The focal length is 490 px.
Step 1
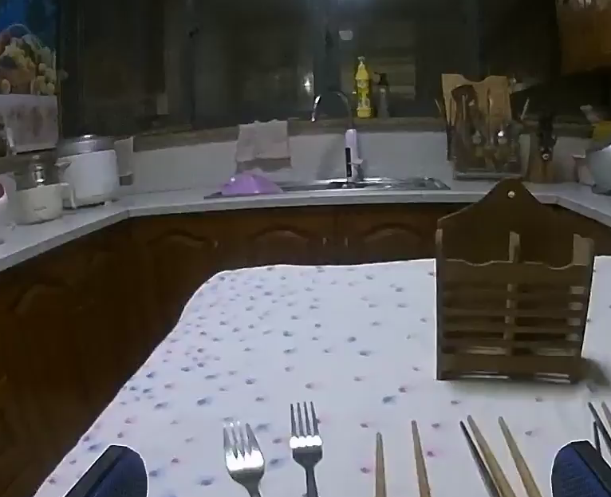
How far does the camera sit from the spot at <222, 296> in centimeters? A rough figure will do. 72
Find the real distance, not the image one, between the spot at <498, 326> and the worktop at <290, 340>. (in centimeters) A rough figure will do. 24
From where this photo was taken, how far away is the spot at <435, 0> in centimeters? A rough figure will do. 199
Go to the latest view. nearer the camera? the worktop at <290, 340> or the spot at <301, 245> worktop at <290, 340>
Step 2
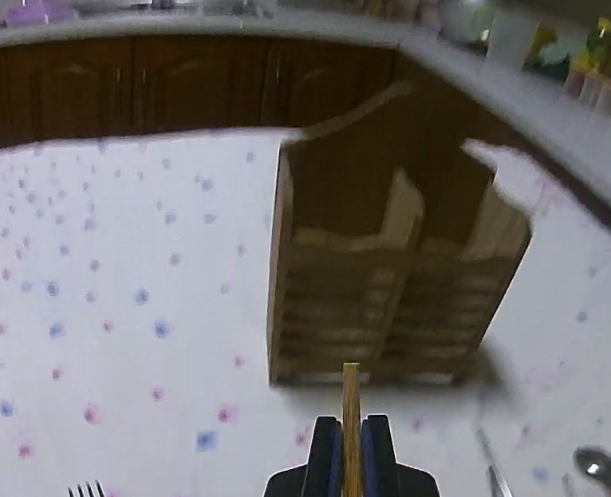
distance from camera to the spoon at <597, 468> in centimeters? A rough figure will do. 28
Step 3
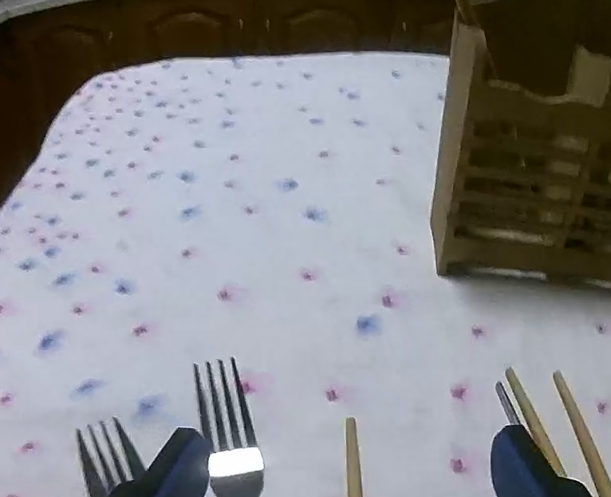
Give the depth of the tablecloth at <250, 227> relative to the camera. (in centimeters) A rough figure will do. 30
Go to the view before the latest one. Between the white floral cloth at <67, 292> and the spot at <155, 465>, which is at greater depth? white floral cloth at <67, 292>
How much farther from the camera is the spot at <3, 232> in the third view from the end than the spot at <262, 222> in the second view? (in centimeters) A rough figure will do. 69
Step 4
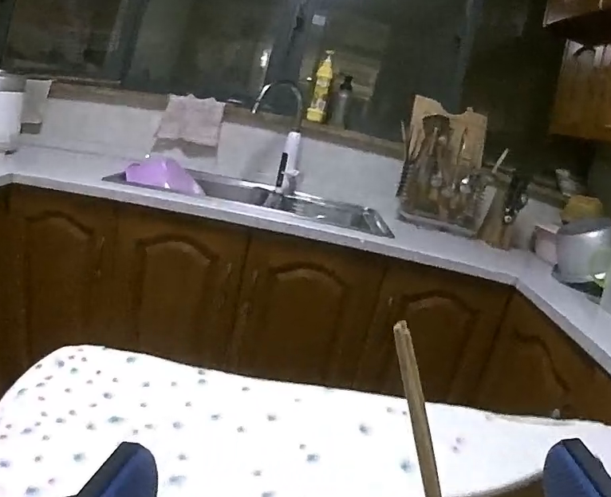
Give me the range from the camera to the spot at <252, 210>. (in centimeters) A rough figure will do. 126
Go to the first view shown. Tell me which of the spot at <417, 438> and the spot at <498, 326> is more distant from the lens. spot at <498, 326>
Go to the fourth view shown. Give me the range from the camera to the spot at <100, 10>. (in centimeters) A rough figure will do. 175
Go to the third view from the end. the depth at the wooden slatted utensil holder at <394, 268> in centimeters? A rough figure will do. 27
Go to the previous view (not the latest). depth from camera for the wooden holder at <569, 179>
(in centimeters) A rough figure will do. 23
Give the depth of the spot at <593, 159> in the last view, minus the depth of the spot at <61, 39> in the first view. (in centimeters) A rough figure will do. -34
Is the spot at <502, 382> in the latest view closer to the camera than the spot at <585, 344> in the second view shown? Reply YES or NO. NO.
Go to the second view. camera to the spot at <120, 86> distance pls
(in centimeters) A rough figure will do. 119
